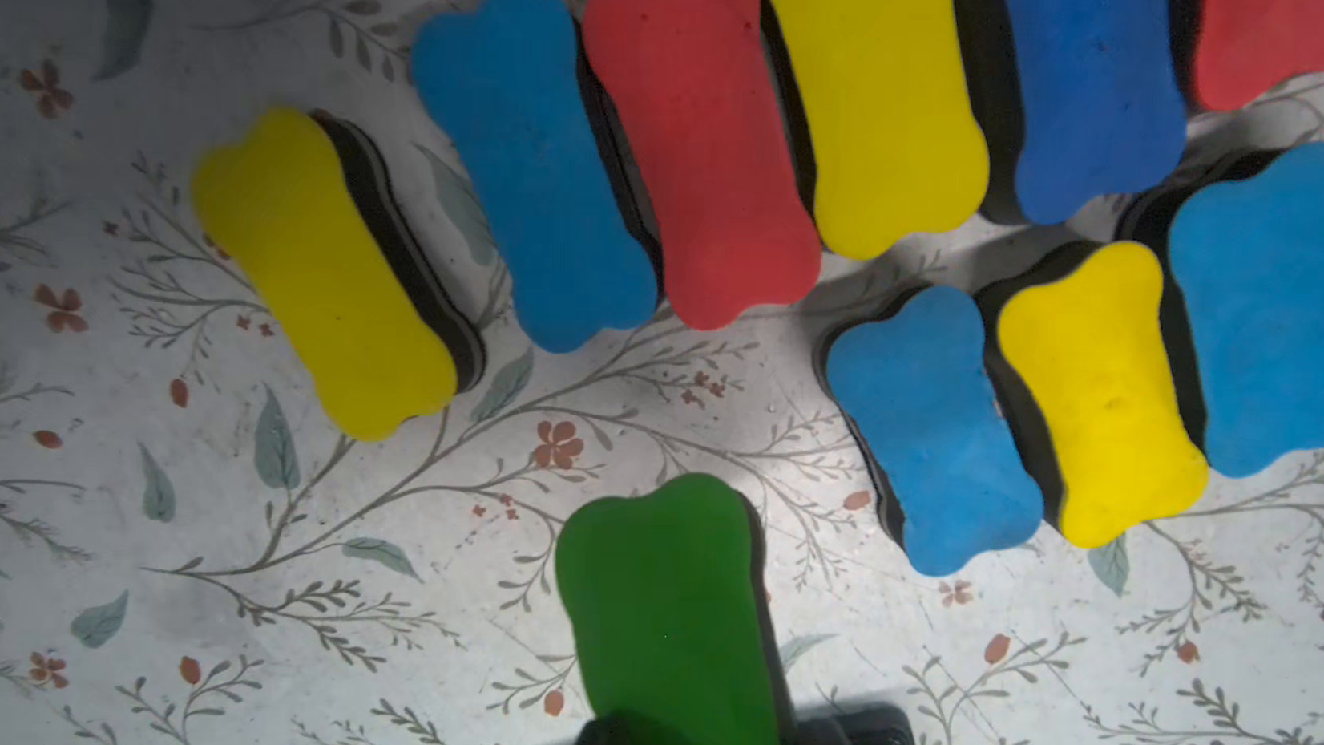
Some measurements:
What gripper opening do I need for the yellow eraser @ (273, 203)? No need to be exact. Tell me briefly.

32 mm or so.

Estimate how far from the lens the blue eraser @ (492, 62) is. No need to be exact. Tell me briefly.

Approximately 115 mm.

distance from camera to the red eraser @ (674, 38)? No need to be exact. Tell me briefly.

Roughly 111 mm from the viewpoint.

